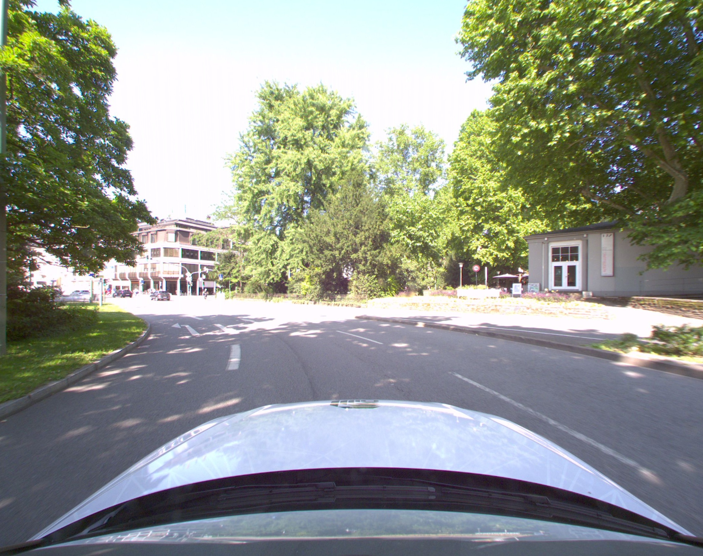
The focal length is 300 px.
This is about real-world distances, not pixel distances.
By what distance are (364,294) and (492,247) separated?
3125 centimetres

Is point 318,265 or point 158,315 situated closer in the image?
point 158,315

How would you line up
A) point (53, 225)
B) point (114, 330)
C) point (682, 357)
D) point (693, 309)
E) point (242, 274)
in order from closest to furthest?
point (682, 357), point (53, 225), point (114, 330), point (693, 309), point (242, 274)

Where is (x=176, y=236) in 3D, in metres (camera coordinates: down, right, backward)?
(-9.10, -38.95, -65.87)

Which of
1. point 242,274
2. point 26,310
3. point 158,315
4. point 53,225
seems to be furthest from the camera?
point 242,274

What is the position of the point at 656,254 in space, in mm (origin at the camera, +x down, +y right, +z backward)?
(-1217, 16435, -16053)

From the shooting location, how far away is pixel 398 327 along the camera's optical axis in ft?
36.8

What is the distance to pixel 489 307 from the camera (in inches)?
614

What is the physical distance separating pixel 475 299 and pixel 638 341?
10.2 meters

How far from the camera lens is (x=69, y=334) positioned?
356 inches

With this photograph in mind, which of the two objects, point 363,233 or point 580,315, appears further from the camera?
point 363,233

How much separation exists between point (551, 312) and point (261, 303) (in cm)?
2589

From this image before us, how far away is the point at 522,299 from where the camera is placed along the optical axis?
15.1m

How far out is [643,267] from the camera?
67.8ft

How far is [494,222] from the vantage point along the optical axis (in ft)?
151

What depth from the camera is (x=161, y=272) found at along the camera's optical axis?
64165 mm

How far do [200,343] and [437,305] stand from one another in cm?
1324

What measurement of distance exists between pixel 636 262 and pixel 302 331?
24257 millimetres

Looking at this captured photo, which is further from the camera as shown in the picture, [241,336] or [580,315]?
[580,315]

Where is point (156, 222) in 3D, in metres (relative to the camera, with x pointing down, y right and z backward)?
(-2.02, -7.28, -11.07)

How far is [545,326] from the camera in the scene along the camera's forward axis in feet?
33.6

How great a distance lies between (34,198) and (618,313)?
20.2 m

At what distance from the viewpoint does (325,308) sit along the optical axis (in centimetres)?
2211
